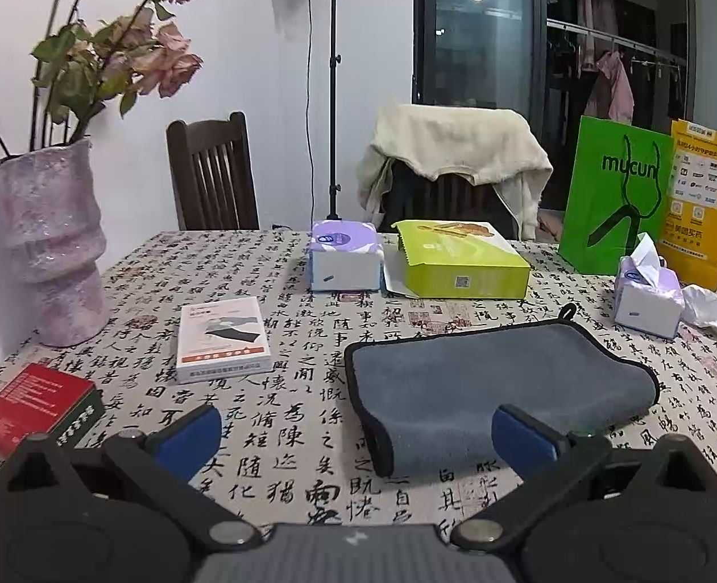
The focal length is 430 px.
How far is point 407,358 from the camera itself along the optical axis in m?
0.42

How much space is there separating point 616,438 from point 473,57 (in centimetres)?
209.6

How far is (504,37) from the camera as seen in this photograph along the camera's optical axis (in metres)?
1.82

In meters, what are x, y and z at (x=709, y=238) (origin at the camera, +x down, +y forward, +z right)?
(-0.107, 0.593, 0.662)

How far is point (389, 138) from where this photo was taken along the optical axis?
137.5 centimetres

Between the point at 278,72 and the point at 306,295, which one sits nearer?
the point at 306,295

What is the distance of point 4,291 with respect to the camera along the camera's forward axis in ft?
1.33

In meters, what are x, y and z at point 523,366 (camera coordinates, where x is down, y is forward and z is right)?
(0.076, 0.407, 0.169)

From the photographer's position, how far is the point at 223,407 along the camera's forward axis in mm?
366

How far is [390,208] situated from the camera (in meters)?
1.50

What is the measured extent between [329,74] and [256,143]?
532mm

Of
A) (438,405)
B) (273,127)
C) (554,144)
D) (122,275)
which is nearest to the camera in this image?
(438,405)

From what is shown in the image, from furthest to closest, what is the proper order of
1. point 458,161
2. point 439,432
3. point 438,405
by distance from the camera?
point 458,161 > point 438,405 > point 439,432

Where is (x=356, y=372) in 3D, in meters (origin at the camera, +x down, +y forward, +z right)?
(0.075, 0.395, -0.002)

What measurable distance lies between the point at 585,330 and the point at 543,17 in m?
2.02

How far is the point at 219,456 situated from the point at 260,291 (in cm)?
30.8

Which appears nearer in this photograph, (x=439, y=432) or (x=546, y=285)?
(x=439, y=432)

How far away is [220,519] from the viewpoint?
6.1 cm

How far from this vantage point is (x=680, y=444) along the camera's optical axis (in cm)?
7.3

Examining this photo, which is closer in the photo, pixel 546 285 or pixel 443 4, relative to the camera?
pixel 546 285

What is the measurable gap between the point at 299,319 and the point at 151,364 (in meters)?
0.19

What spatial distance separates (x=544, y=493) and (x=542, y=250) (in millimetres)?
779

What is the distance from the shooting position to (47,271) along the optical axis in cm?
38.6
